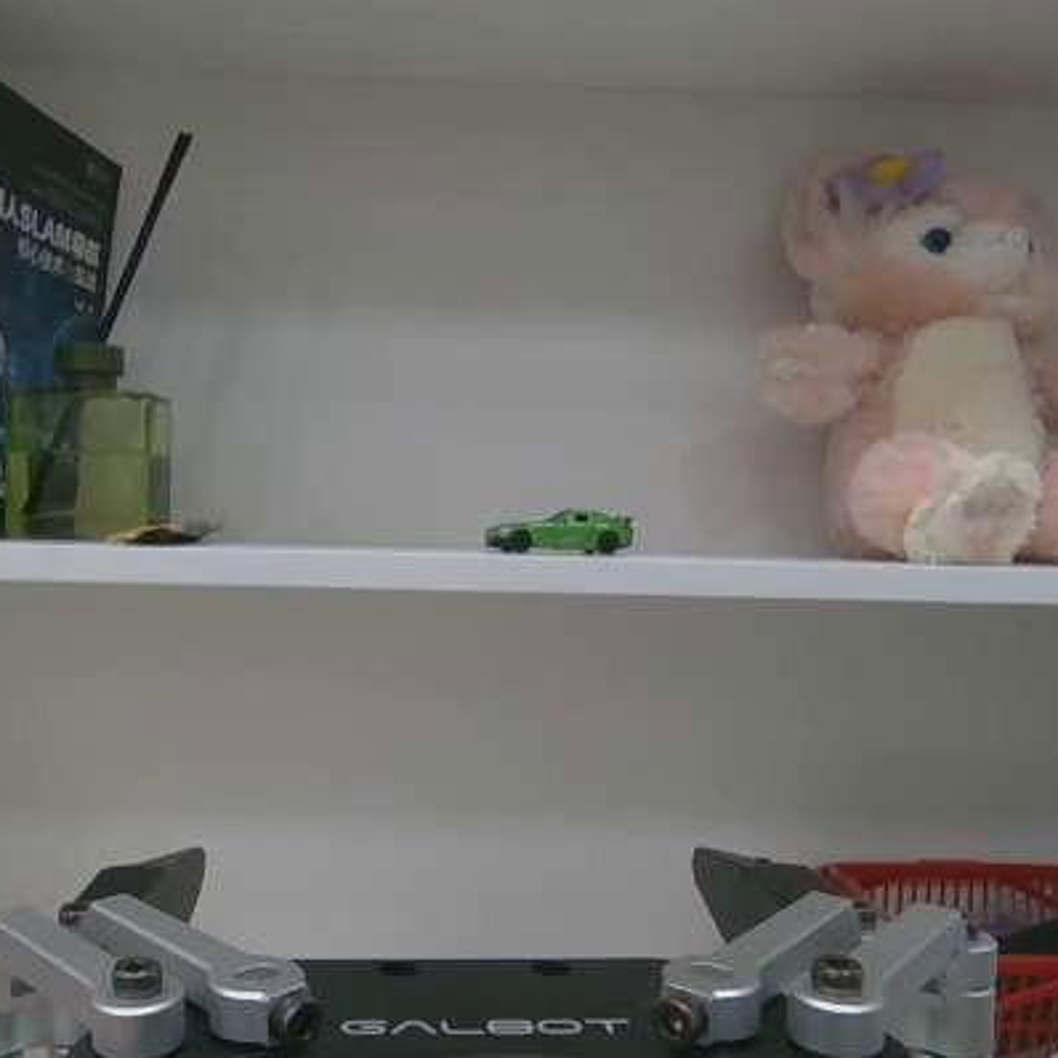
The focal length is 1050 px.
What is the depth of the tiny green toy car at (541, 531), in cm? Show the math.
Physical span ~ 8.3 cm
Endpoints: (487, 531), (636, 531)
Span in pixels = 636 - 487 = 149 px
Distance from the camera = focal length * physical span / span in pixels = 1050 * 8.3 / 149 = 58.5 cm
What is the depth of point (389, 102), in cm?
72.4
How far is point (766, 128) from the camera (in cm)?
73.2
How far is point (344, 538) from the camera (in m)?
0.752
